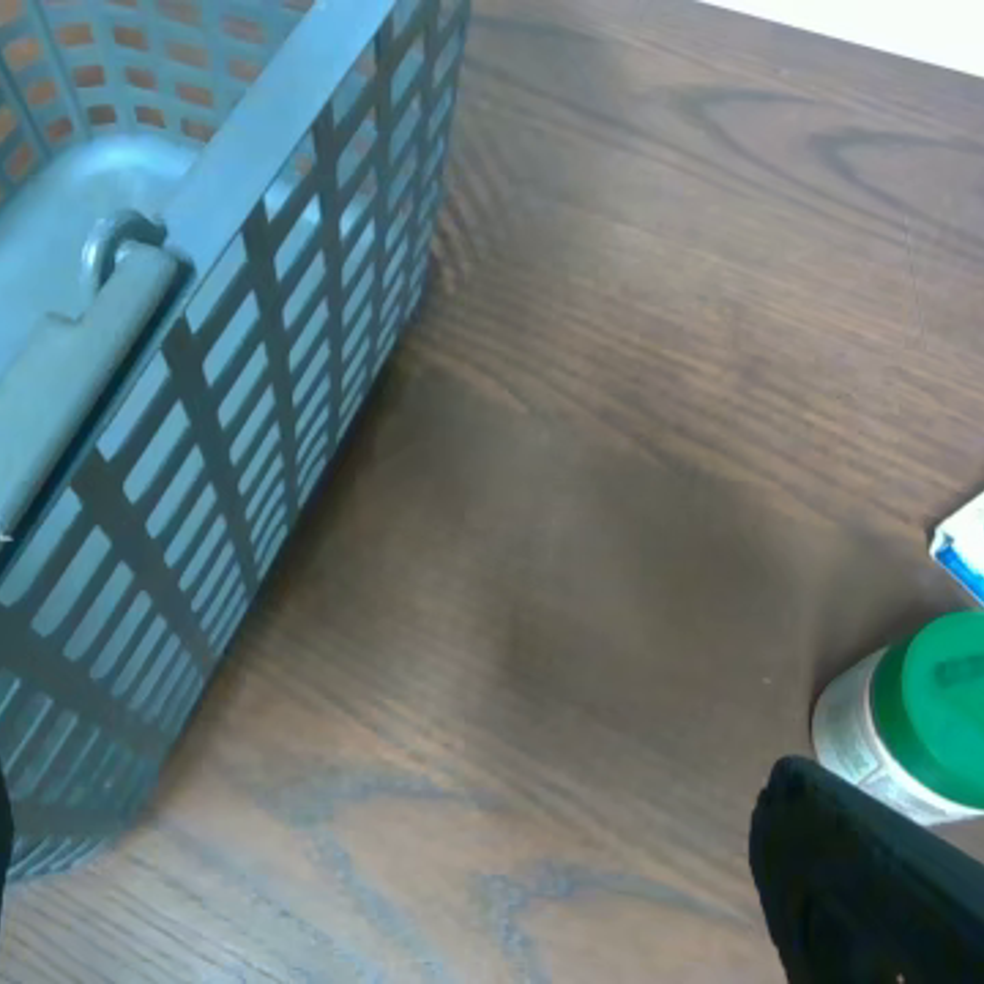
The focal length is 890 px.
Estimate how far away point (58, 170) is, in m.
0.49
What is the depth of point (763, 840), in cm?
9.4
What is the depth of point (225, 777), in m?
0.38
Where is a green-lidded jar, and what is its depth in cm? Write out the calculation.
Pixel: (958, 722)
Edges: (934, 621), (973, 816)
Size in the image = √((973 - 934)² + (816 - 621)²) = 199 px
True size ≈ 6.6 cm
Depth = focal length · true size / size in the image = 890 · 6.6 / 199 = 29.5 cm
